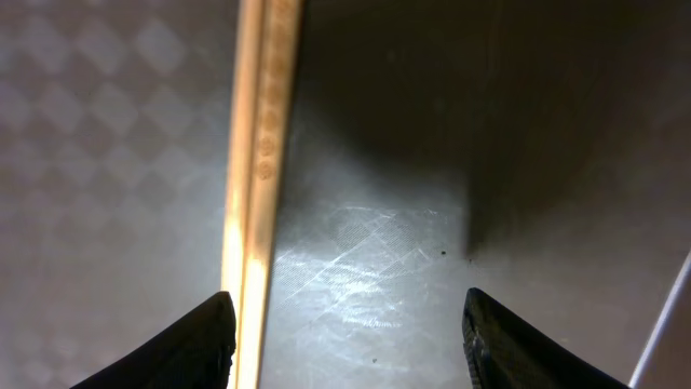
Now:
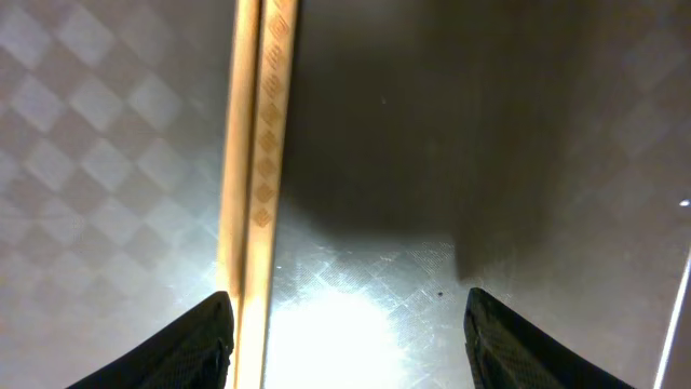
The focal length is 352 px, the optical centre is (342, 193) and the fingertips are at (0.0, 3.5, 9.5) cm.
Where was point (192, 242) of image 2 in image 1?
[199, 189]
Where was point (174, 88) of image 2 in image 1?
[179, 36]
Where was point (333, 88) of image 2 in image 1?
[341, 40]
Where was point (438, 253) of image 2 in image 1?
[438, 214]
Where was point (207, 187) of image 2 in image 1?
[214, 135]
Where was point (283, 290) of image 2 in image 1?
[284, 239]
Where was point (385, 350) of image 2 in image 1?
[378, 305]
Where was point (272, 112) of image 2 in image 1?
[278, 65]
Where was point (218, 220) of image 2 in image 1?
[225, 170]
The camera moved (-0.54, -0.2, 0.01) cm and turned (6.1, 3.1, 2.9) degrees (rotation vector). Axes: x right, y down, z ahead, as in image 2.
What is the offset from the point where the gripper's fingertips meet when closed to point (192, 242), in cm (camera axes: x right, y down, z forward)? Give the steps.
Same point in image 1: (199, 189)
Lens distortion: small
Corrected for the turn = (199, 189) rotated by (-6.1, -3.1, -2.9) degrees = (176, 235)
Parallax in x = 176 - 192 = -16 px
Pixels from centre = 176 - 342 = -166 px
Depth = (focal length × move right - pixels from centre × move ahead) / parallax = (352 × (-0.54) - (-166) × 0.01) / (-16) = (-190.08 - (-1.66)) / (-16) = -188.42 / (-16) = 11.8 cm
Right of the camera = (x - centre x) × depth / focal length = (192 - 342) × 11.8 / 352 = -5.0 cm
Down from the camera = (y - centre y) × depth / focal length = (242 - 193) × 11.8 / 352 = 1.6 cm
Offset = (right, down, depth) - fingertips = (-5.0, 1.6, 11.8) - (0.0, 3.5, 9.5) = (-5.0, -1.9, 2.3) cm
If I closed now, would that point be between the fingertips? no
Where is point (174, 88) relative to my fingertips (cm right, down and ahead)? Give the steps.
Same point in image 1: (179, 36)
Lens distortion: small
Corrected for the turn = (179, 36) rotated by (-6.1, -3.1, -2.9) degrees = (156, 84)
Parallax in x = 156 - 174 = -18 px
Pixels from centre = 156 - 342 = -186 px
Depth = (focal length × move right - pixels from centre × move ahead) / parallax = (352 × (-0.54) - (-186) × 0.01) / (-18) = (-190.08 - (-1.86)) / (-18) = -188.22 / (-18) = 10.5 cm
Right of the camera = (x - centre x) × depth / focal length = (174 - 342) × 10.5 / 352 = -5.0 cm
Down from the camera = (y - centre y) × depth / focal length = (88 - 193) × 10.5 / 352 = -3.1 cm
Offset = (right, down, depth) - fingertips = (-5.0, -3.1, 10.5) - (0.0, 3.5, 9.5) = (-5.0, -6.6, 1.0) cm
If I closed now, would that point be between the fingertips? no
